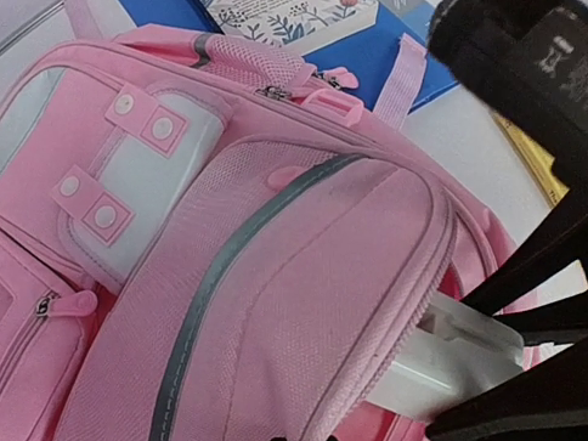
Which is nearer to the camera, would you say: the spot at (380,51) or the spot at (45,420)? the spot at (45,420)
Which is nearer to the camera, would you say: the blue book at pixel (357,56) or the spot at (162,91)? the spot at (162,91)
Which is nearer to the camera, would you say: the spot at (176,103) or the spot at (418,34)? the spot at (176,103)
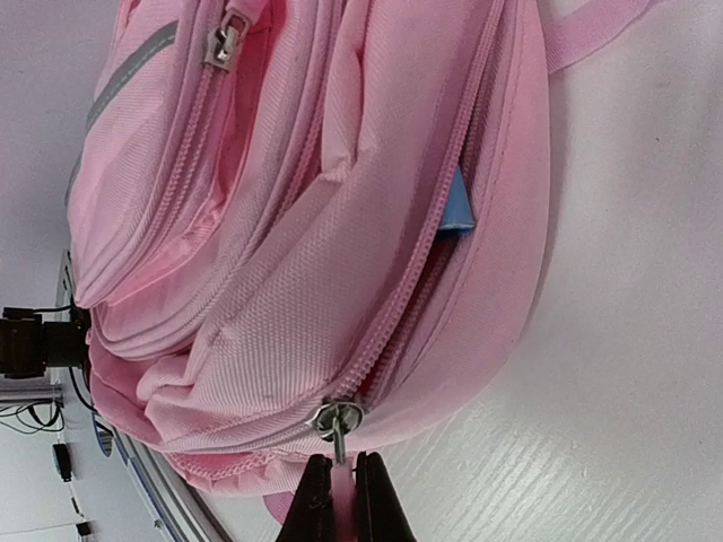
Which is nearer to the camera, would you say: the bag at pixel (282,260) or the pink strap at pixel (599,23)? the bag
Which is nearer to the camera, would you say: the metal slider at pixel (338,418) or the spot at (608,374)? the metal slider at pixel (338,418)
Which is nearer to the camera, would you say: the spot at (533,412) or the spot at (447,78)? the spot at (447,78)
